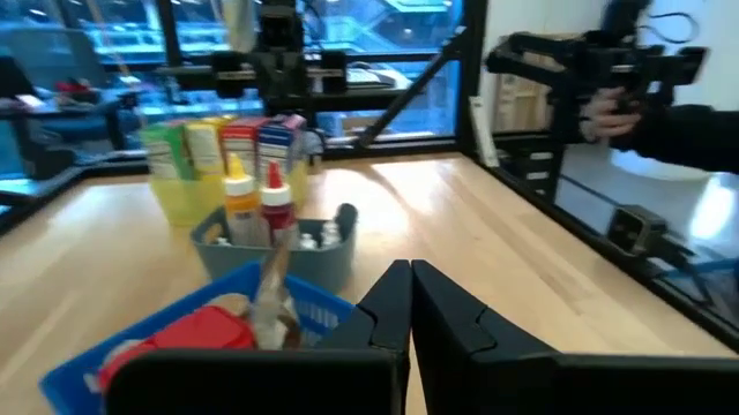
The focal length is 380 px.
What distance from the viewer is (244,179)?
377 mm

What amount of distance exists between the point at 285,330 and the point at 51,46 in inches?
137.78

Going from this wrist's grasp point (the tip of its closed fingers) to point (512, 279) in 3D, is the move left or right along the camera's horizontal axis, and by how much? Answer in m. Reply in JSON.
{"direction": "right", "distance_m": 0.133}

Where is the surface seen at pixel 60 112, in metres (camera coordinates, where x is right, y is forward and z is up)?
(-1.396, 1.652, 0.444)

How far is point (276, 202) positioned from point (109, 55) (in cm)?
370.7

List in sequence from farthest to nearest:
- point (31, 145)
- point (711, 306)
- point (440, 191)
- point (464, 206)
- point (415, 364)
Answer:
point (31, 145)
point (440, 191)
point (464, 206)
point (711, 306)
point (415, 364)

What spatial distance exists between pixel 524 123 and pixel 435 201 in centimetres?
42.9

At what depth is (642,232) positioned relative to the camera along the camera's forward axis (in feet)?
1.24

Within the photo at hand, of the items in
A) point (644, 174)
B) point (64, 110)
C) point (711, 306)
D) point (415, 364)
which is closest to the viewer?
point (415, 364)

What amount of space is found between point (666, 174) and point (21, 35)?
4.87 metres

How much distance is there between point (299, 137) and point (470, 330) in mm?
468

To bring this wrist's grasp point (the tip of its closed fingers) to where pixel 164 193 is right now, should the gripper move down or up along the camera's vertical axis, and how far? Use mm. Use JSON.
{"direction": "up", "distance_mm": 43}

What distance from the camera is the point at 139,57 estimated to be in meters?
3.20

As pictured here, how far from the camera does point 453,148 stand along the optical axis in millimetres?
794

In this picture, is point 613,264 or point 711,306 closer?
point 711,306

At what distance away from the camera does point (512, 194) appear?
0.58m

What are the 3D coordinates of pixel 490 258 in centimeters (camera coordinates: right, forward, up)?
(13.1, 41.8, -5.3)

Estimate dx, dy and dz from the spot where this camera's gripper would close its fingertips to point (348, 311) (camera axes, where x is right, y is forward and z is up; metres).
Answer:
(-0.028, 0.152, -0.051)

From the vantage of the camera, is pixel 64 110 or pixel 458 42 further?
pixel 64 110

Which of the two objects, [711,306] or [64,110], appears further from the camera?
[64,110]

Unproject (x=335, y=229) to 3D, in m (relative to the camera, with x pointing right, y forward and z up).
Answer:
(-0.040, 0.399, -0.020)

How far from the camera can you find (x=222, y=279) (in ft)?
0.96

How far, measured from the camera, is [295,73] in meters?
0.51

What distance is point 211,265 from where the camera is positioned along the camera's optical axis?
349 millimetres

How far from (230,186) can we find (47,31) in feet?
11.04

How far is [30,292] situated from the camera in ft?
1.23

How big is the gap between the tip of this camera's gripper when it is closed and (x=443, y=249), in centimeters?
33.7
